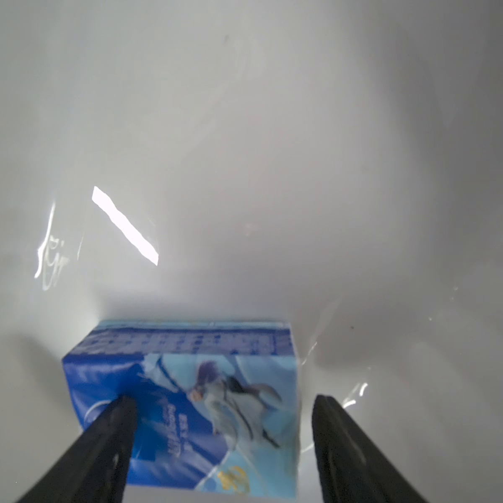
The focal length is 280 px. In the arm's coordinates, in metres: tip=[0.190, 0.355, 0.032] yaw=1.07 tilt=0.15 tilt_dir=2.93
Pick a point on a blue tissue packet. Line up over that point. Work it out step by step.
Blue tissue packet: pixel (202, 361)
Spot straight below the gripper: (226, 412)
Offset right in the image ≈ -0.007 m
Offset up in the image ≈ 0.020 m
Image right, in the arm's axes = (cos(yaw), sin(yaw)) = (cos(1.07), sin(1.07)) = (0.480, 0.877)
Image up, in the arm's axes = (-sin(yaw), cos(yaw)) = (-0.877, 0.480)
Move = offset right × image right + offset up × image up = -0.007 × (0.480, 0.877) + 0.020 × (-0.877, 0.480) = (-0.021, 0.003) m
Goal = tip + move = (0.190, 0.355) + (-0.021, 0.003) = (0.169, 0.358) m
Length of the move = √((-0.021)² + 0.003²) = 0.021 m
Already lined up (within 0.02 m)? 0.021 ≥ 0.02, so no
